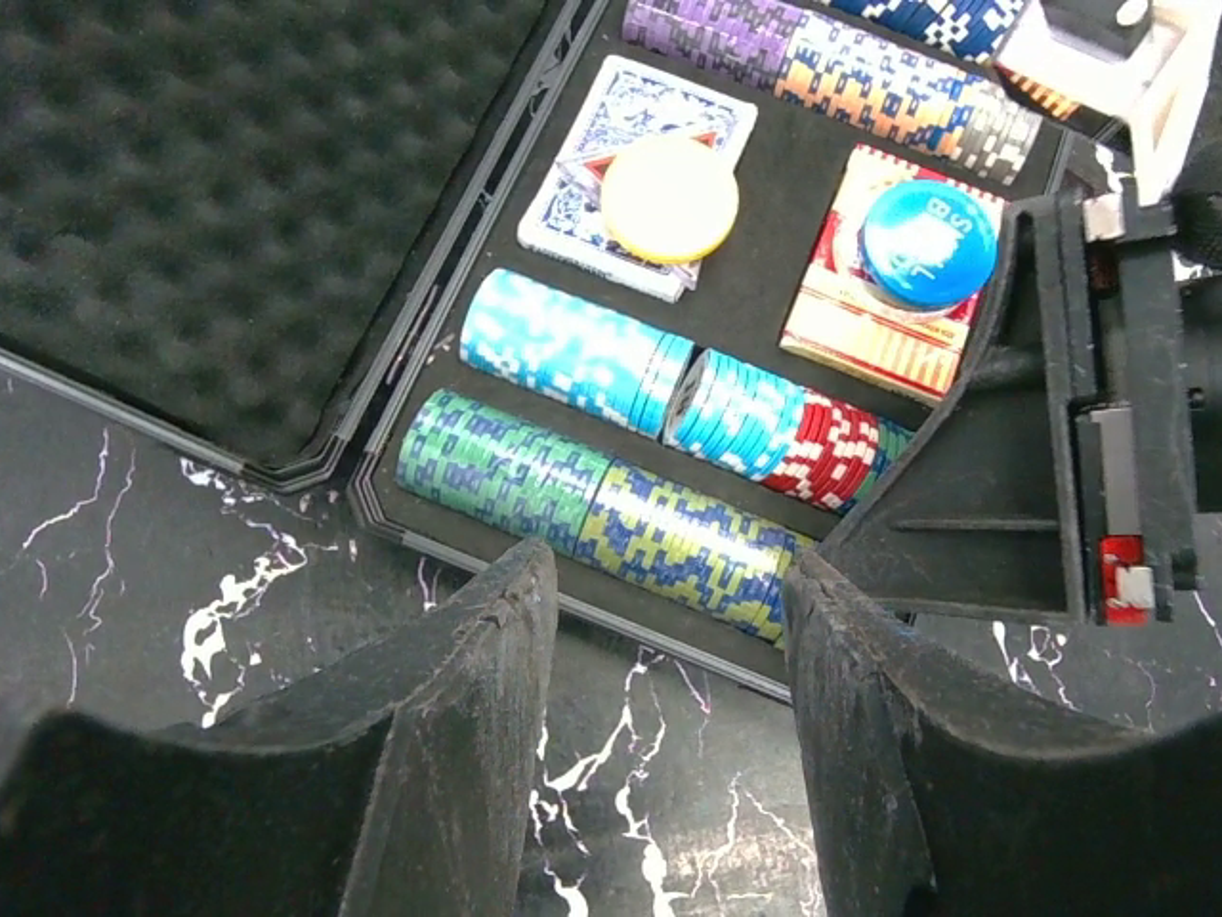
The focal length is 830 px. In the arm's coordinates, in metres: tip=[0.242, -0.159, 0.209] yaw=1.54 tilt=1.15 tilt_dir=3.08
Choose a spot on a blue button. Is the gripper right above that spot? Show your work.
Blue button: pixel (927, 228)
Where the gripper would land: (640, 626)
Gap right in the image ≈ 0.101 m
Gap up in the image ≈ 0.141 m
Image right, in the arm's axes = (cos(yaw), sin(yaw)) = (cos(1.54), sin(1.54)) = (0.031, 1.000)
Image up, in the arm's axes = (-sin(yaw), cos(yaw)) = (-1.000, 0.031)
Move = gap right × image right + gap up × image up = 0.101 × (0.031, 1.000) + 0.141 × (-1.000, 0.031) = (-0.138, 0.105) m
New position = tip + move = (0.242, -0.159) + (-0.138, 0.105) = (0.104, -0.054) m
Length of the move = √((-0.138)² + 0.105²) = 0.173 m
Lined up (within 0.02 m)? 0.173 ≥ 0.02, so no
